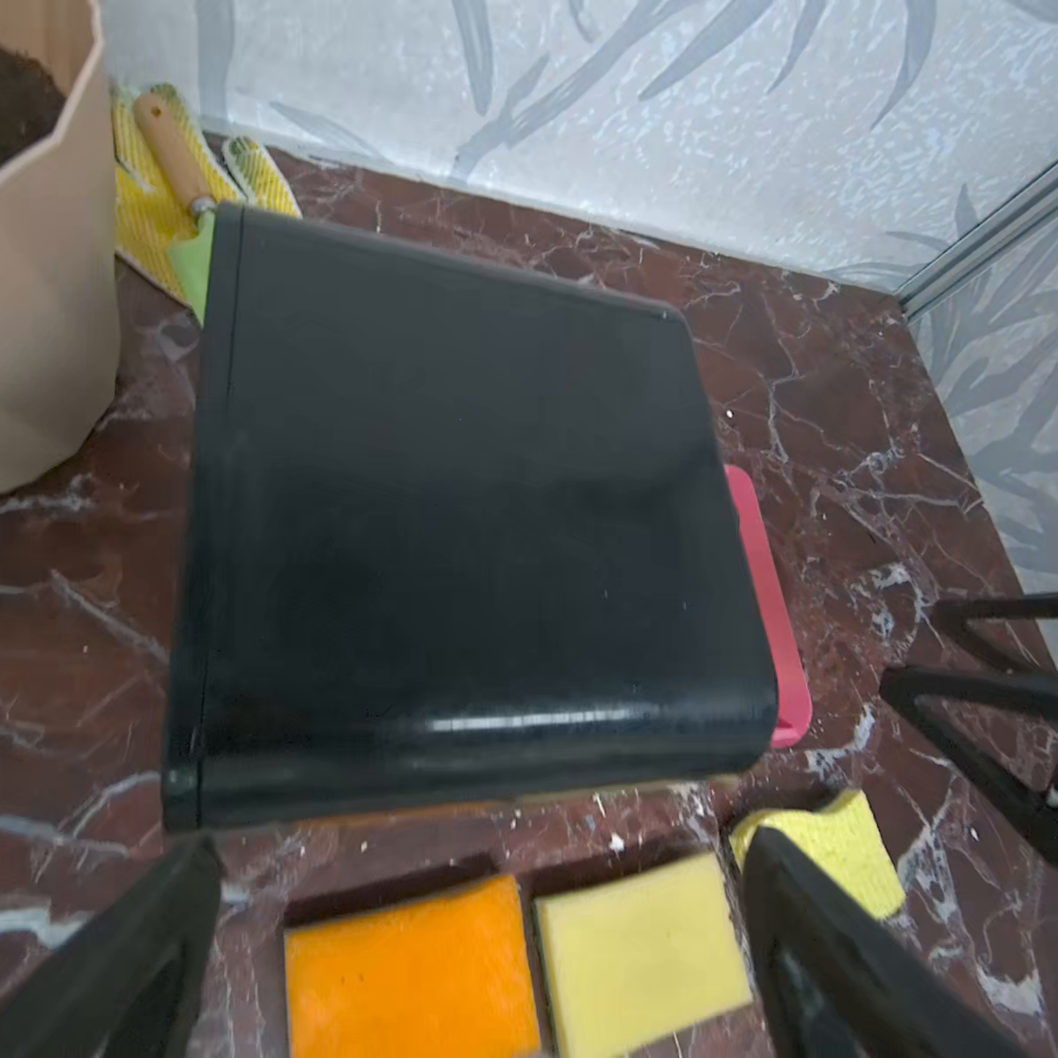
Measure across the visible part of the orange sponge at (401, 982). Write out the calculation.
Physical span: about 11.4 cm
Edges: (289, 999), (528, 964)
Span in pixels = sqrt((528 - 289)^2 + (999 - 964)^2) = 242 px
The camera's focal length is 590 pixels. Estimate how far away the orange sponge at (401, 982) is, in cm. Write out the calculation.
Depth = focal length * physical span / span in pixels = 590 * 11.4 / 242 = 27.8 cm
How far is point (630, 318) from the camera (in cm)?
24.6
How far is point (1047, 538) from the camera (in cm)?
63.8
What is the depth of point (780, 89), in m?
0.515
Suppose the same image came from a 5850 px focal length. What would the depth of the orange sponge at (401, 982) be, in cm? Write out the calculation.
Depth = focal length * physical span / span in pixels = 5850 * 11.4 / 242 = 275.6 cm
